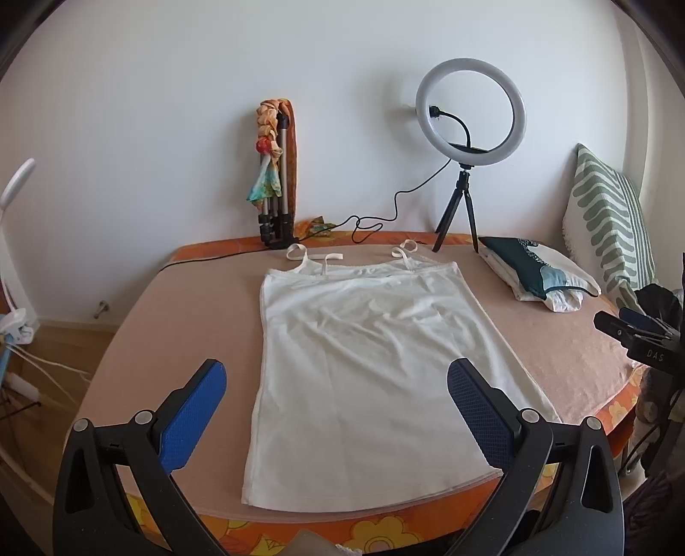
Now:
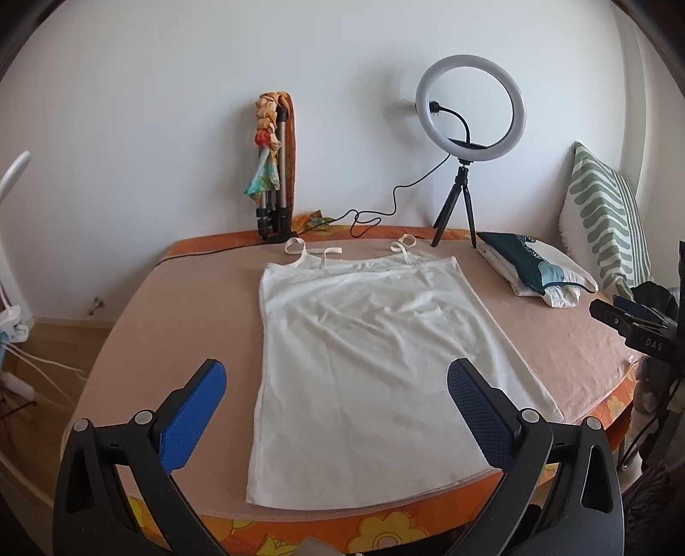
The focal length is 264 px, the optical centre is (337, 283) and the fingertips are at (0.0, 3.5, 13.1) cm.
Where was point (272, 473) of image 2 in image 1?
[268, 475]
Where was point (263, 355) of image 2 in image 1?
[262, 359]
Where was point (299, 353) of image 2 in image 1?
[298, 358]
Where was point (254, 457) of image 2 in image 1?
[250, 460]
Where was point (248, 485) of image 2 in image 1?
[244, 486]
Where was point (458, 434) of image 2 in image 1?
[456, 439]
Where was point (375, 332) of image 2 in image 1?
[374, 338]
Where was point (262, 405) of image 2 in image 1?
[260, 409]
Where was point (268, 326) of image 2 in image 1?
[268, 331]
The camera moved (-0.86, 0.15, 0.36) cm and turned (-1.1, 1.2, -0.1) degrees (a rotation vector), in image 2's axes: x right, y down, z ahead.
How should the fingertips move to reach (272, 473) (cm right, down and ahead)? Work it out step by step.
In image 1: (268, 475)
Lens distortion: too large to triangulate
Estimated depth ≈ 18.7 cm
Right of the camera ≈ -5.9 cm
Down from the camera ≈ 17.2 cm
From the fingertips = (right, down, depth) - fingertips = (-5.9, 17.2, 18.7) - (0.0, 3.5, 13.1) = (-5.9, 13.7, 5.6) cm
Between the fingers? no
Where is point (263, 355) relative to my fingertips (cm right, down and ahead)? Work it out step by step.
In image 1: (262, 359)
Lens distortion: small
Corrected for the turn = (262, 359) rotated by (1.1, -1.2, 0.1) degrees = (256, 354)
Shift in x = 256 - 263 = -7 px, too small to triangulate
Estimated depth ≈ 30.3 cm
Right of the camera ≈ -8.9 cm
Down from the camera ≈ 8.7 cm
From the fingertips = (right, down, depth) - fingertips = (-8.9, 8.7, 30.3) - (0.0, 3.5, 13.1) = (-8.9, 5.2, 17.2) cm
Between the fingers? no
